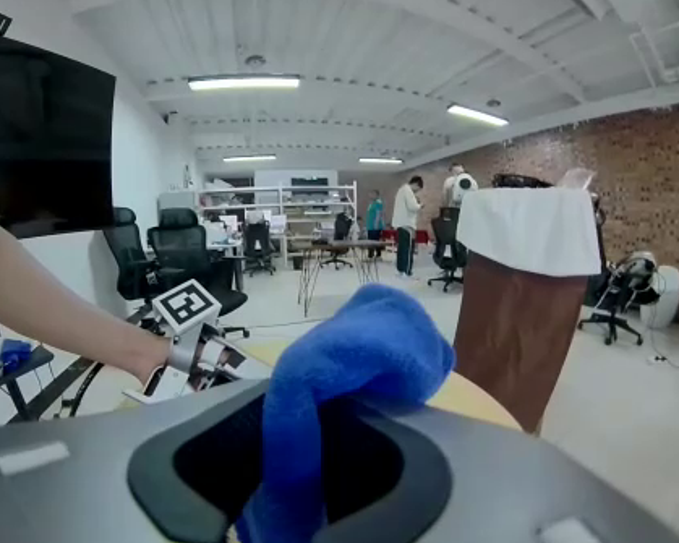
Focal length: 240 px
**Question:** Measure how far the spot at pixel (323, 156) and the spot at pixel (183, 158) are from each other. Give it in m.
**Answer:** 2.69 m.

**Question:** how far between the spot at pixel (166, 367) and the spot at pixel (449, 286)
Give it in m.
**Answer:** 3.83 m.

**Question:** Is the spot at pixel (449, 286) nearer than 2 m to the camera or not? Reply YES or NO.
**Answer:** NO.

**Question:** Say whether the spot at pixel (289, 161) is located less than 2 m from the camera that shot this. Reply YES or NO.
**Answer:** NO.

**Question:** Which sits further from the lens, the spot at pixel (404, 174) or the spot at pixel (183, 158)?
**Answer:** The spot at pixel (404, 174).

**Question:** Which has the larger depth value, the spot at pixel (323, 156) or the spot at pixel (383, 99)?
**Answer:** The spot at pixel (323, 156).

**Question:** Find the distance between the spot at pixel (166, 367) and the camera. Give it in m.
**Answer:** 0.22 m.

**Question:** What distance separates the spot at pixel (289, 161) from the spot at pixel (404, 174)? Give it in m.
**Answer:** 2.58 m.

